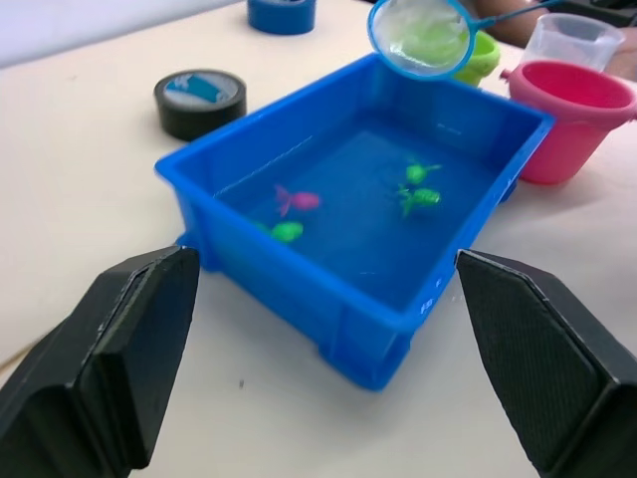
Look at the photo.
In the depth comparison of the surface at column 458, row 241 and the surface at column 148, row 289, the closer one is the surface at column 148, row 289.
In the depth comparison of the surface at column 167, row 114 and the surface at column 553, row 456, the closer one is the surface at column 553, row 456.
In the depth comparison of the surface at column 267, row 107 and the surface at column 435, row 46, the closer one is the surface at column 435, row 46.
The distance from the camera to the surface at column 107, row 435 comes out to 0.059 m.
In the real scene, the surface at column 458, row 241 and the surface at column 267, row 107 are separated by 0.180 m, point to point.
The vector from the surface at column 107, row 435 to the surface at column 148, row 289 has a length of 0.023 m.
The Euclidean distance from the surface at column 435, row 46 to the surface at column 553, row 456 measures 0.257 m.
